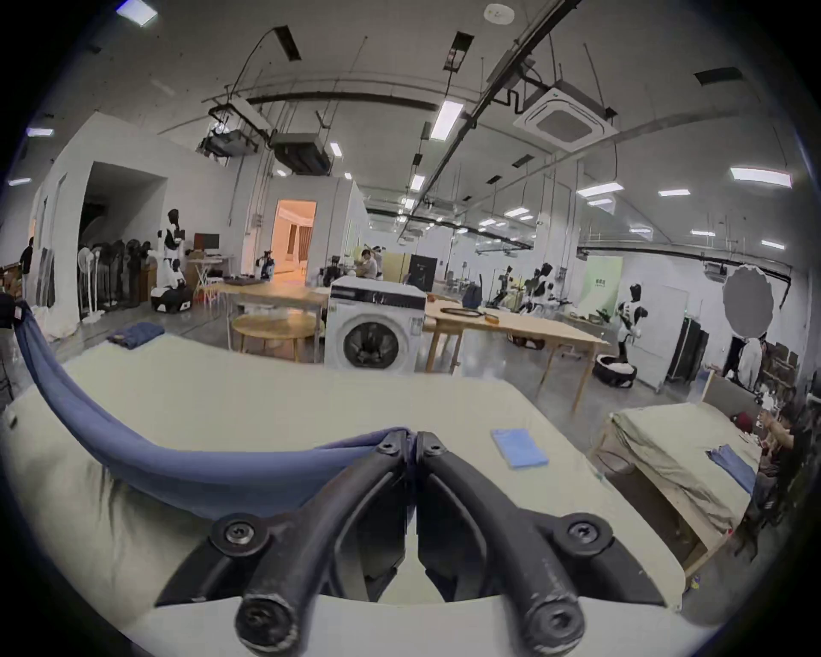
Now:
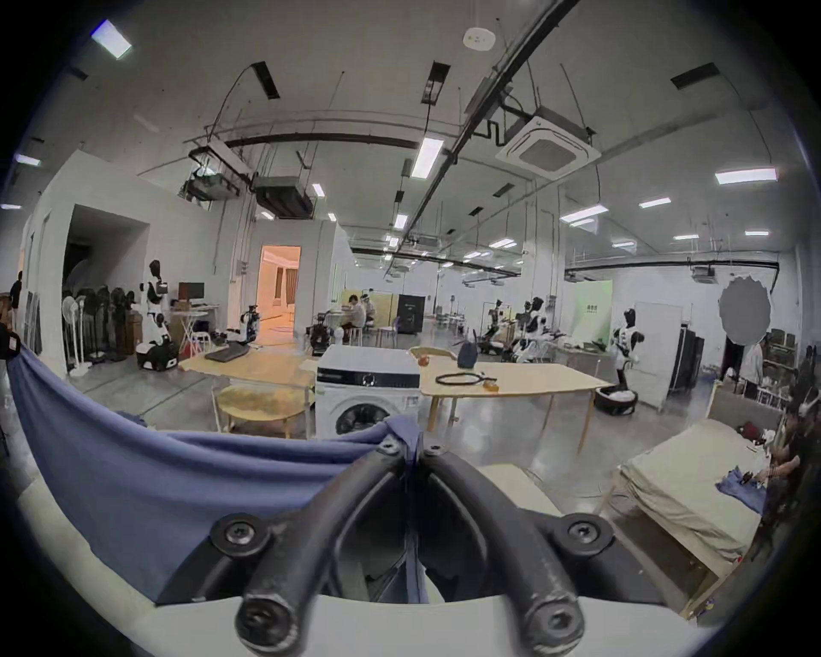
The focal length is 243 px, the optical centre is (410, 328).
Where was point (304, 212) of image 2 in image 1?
[321, 169]
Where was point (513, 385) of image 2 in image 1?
[513, 323]
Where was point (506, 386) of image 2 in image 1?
[506, 322]
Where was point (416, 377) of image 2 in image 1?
[422, 302]
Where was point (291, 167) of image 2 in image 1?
[311, 125]
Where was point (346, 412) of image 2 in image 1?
[355, 331]
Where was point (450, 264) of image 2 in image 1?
[465, 231]
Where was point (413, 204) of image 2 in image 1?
[430, 166]
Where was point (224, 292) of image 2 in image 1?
[239, 243]
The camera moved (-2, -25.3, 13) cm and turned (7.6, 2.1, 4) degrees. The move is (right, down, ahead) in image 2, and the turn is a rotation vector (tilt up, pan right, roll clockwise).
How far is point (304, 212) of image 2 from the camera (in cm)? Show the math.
In image 1: (321, 169)
Lens distortion: too large to triangulate
Depth by eye ≈ 526.5 cm
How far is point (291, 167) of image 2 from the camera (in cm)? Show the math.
In image 1: (311, 125)
Lens distortion: too large to triangulate
Depth by eye ≈ 586.9 cm
